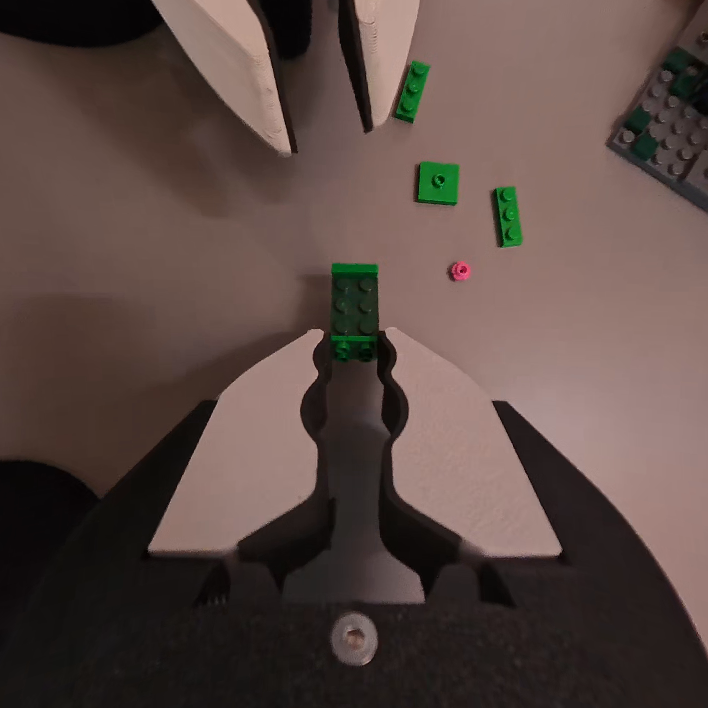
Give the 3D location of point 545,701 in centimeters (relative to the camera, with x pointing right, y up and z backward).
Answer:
(2.1, -3.9, -4.4)

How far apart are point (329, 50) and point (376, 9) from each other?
9.9 cm

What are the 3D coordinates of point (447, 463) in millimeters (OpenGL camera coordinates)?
(19, -22, -78)

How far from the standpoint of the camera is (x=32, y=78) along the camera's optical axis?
16.0 centimetres

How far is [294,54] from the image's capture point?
165 mm

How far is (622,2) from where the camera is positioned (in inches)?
6.86

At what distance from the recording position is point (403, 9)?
9.0 cm

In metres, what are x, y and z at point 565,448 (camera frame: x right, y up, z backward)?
(0.085, -0.038, -0.157)

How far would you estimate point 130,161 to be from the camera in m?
0.159

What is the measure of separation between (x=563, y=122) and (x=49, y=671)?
0.222 meters

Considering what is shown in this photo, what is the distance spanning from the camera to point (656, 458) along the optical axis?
0.519 feet

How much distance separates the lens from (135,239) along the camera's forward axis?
0.157m

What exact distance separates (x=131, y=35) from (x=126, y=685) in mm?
212

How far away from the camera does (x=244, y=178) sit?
16.1cm

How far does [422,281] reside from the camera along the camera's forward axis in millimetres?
161

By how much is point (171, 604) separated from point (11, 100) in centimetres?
20.3

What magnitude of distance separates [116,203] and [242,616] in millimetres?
163

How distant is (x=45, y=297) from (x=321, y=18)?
15.9cm
